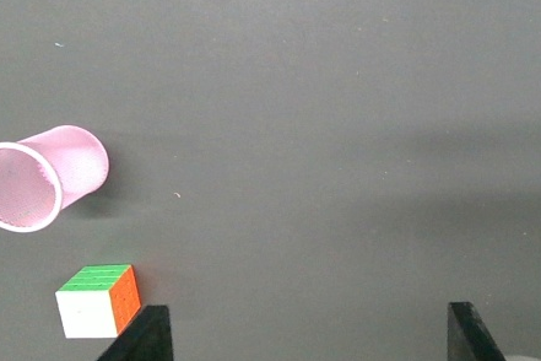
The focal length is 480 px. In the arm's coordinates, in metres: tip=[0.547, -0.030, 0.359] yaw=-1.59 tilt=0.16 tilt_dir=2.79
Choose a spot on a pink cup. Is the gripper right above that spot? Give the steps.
Pink cup: at (22, 181)
Where the gripper would land: (348, 134)
Offset right in the picture ≈ -0.329 m
Offset up in the picture ≈ -0.032 m
Picture right, in the arm's axes = (cos(yaw), sin(yaw)) = (cos(-1.59), sin(-1.59)) = (-0.019, -1.000)
Picture up, in the arm's axes = (-sin(yaw), cos(yaw)) = (1.000, -0.019)
Move = offset right * picture right + offset up * picture up = -0.329 * (-0.019, -1.000) + (-0.032) * (1.000, -0.019) = (-0.026, 0.330) m
Goal = tip + move = (0.547, -0.030) + (-0.026, 0.330) = (0.521, 0.300) m
Length of the move = sqrt((-0.026)^2 + 0.330^2) = 0.331 m
Lined up (within 0.02 m)? 0.331 >= 0.02, so no
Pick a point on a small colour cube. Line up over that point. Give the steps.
Small colour cube: at (98, 302)
Where the gripper would land: (348, 134)
Offset right in the picture ≈ -0.274 m
Offset up in the picture ≈ -0.173 m
Picture right, in the arm's axes = (cos(yaw), sin(yaw)) = (cos(-1.59), sin(-1.59)) = (-0.019, -1.000)
Picture up, in the arm's axes = (-sin(yaw), cos(yaw)) = (1.000, -0.019)
Move = offset right * picture right + offset up * picture up = -0.274 * (-0.019, -1.000) + (-0.173) * (1.000, -0.019) = (-0.168, 0.277) m
Goal = tip + move = (0.547, -0.030) + (-0.168, 0.277) = (0.379, 0.247) m
Length of the move = sqrt((-0.168)^2 + 0.277^2) = 0.324 m
Lined up before moving (within 0.02 m)? 0.324 >= 0.02, so no
